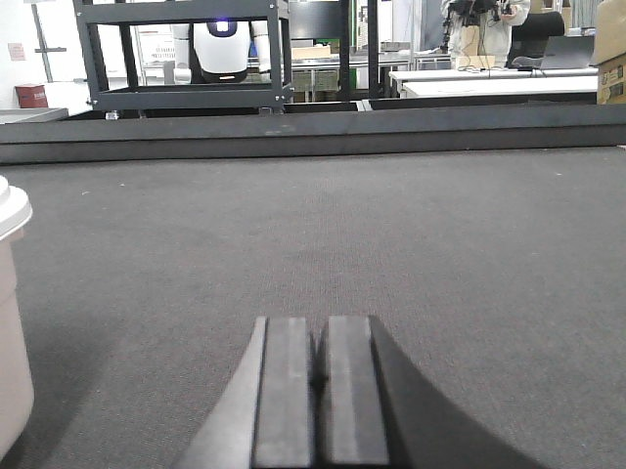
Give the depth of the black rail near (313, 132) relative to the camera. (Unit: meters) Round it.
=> 0.92
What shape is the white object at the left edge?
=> It looks rounded, like a cylinder with a wider rim near the top.
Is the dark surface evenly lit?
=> Mostly, with a soft shadow at lower left.
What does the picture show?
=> A gripper's jaws reach over a mostly bare dark grey surface, with a white object at the left edge and a workspace with frames, benches and a laptop behind.
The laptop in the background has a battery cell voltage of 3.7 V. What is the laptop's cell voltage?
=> 3.7 V
